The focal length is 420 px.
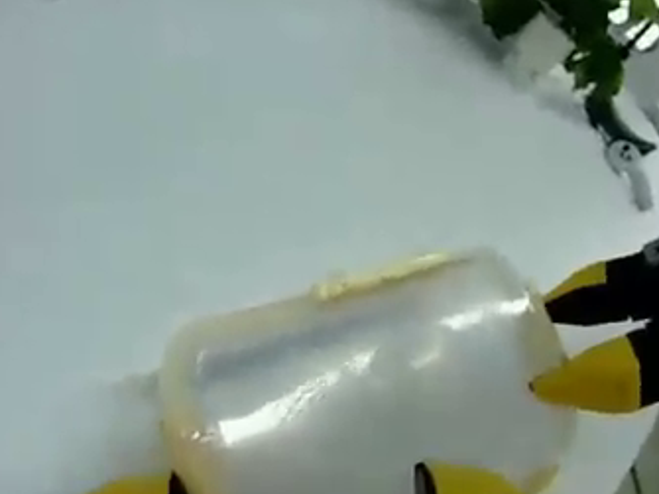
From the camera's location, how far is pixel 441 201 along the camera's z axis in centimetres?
31.6

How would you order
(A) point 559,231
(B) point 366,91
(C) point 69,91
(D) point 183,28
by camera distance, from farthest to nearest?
(A) point 559,231, (B) point 366,91, (D) point 183,28, (C) point 69,91

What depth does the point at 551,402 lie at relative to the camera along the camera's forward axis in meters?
0.145

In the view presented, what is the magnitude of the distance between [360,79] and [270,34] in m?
0.092

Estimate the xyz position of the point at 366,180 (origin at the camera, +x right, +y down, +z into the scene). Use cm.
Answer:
(2.6, -4.7, 29.0)

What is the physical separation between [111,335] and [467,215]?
268 millimetres

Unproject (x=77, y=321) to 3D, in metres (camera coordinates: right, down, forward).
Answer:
(-0.115, 0.033, 0.164)

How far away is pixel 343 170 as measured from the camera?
285 mm

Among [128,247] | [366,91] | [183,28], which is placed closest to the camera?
[128,247]

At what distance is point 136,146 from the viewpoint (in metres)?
0.224

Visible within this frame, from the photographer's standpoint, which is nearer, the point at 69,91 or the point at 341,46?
the point at 69,91

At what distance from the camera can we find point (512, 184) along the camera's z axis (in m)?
0.385

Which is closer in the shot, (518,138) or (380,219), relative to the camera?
(380,219)

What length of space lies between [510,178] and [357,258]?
229 mm

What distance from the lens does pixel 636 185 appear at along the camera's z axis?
58.6 cm

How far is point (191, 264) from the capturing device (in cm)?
20.4

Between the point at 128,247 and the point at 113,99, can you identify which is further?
the point at 113,99

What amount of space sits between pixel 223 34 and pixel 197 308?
0.244 meters

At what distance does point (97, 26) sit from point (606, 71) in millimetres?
636

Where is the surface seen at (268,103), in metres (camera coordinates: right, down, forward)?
(-0.043, -0.105, 0.289)

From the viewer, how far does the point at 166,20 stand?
11.69 inches

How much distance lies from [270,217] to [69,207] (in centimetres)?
11.4

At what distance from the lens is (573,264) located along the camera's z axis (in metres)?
0.371
